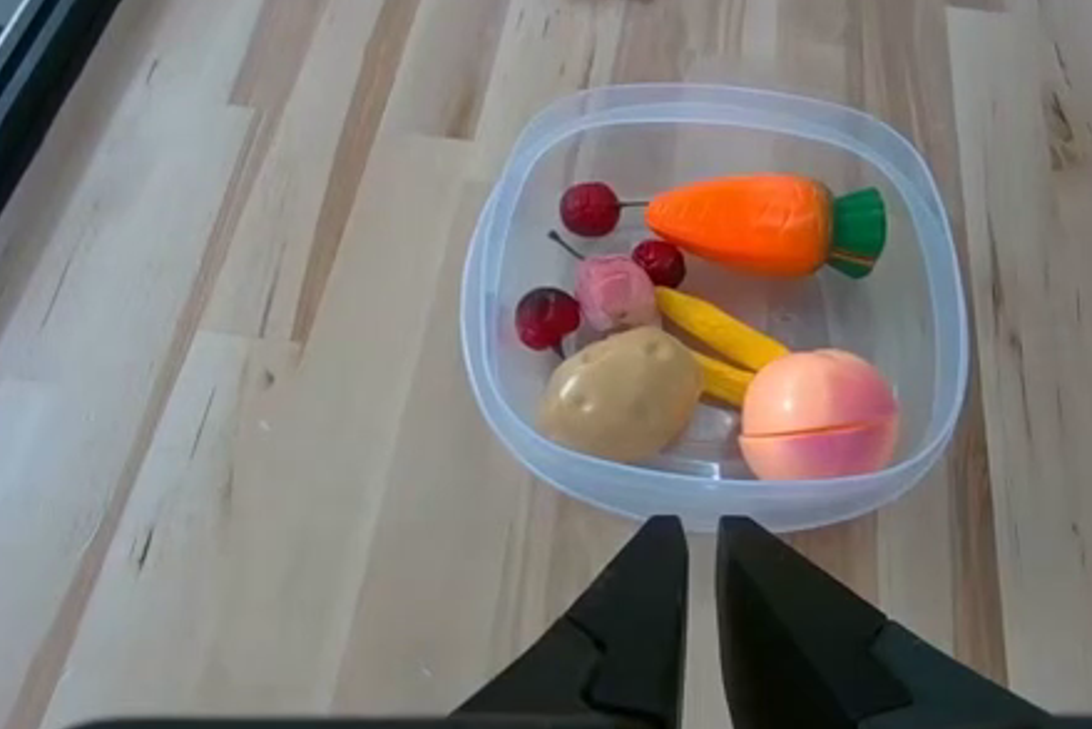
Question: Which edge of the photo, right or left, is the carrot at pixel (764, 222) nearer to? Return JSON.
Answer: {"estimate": "right"}

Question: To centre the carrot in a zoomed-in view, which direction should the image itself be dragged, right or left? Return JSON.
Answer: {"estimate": "left"}

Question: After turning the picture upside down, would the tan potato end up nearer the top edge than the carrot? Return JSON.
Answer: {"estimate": "yes"}

